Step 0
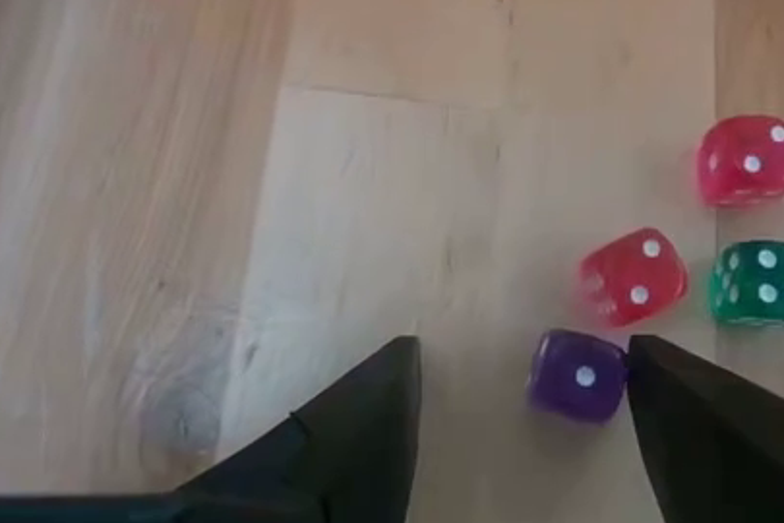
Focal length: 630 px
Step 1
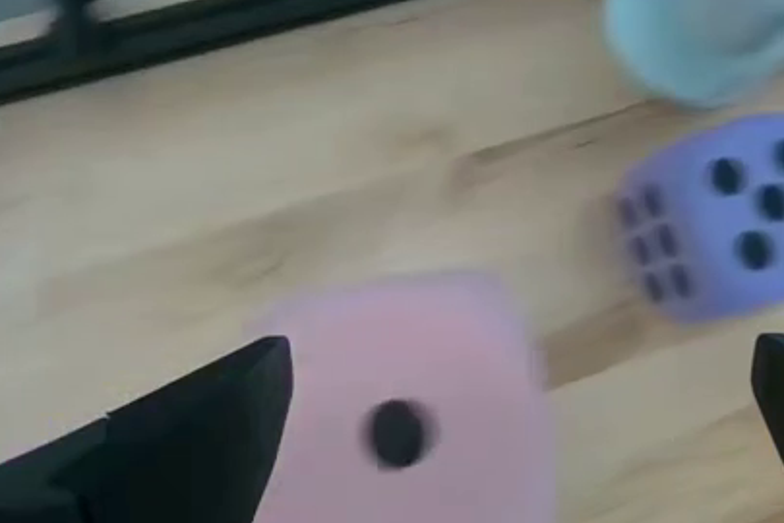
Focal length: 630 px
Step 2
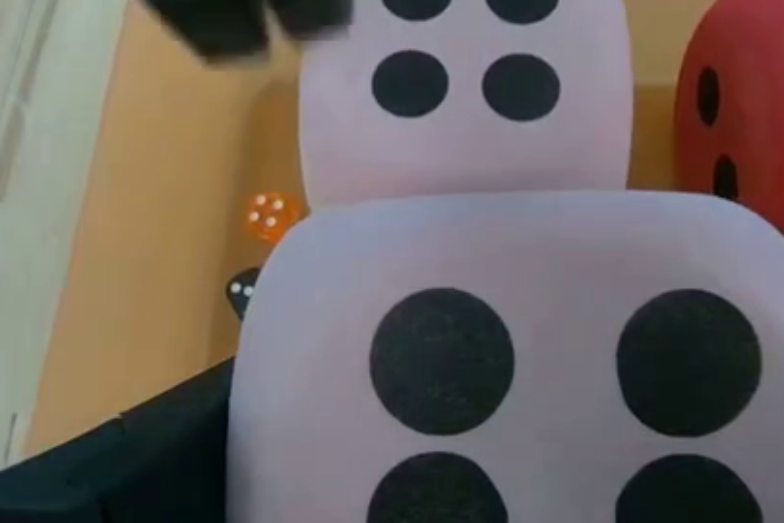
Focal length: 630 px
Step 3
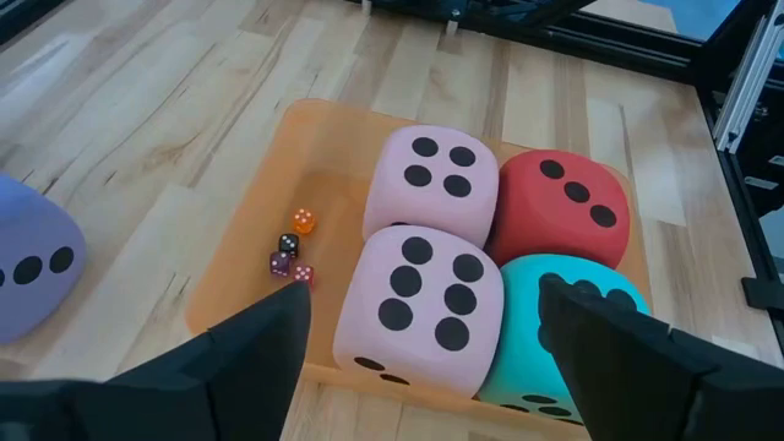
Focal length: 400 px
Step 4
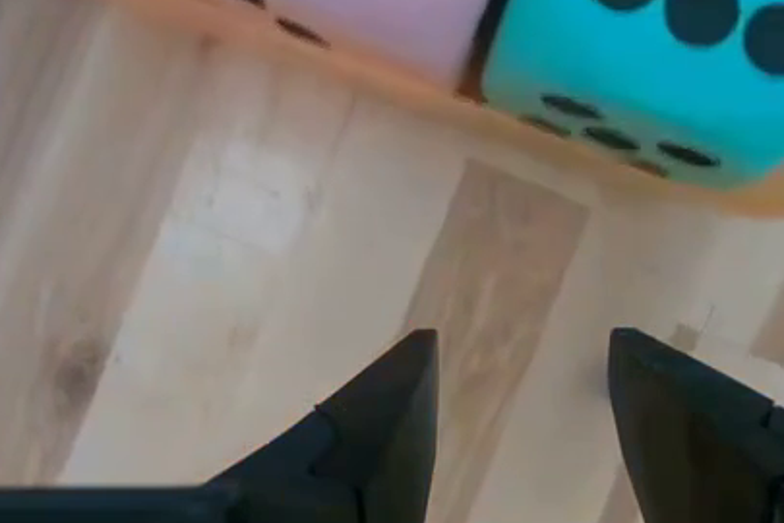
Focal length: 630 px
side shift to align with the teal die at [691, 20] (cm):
3.8 to the right
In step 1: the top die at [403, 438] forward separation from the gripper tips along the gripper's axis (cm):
3.3
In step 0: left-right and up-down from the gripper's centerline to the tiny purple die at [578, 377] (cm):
0.7 to the right, then 0.0 down
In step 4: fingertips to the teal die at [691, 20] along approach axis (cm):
5.0
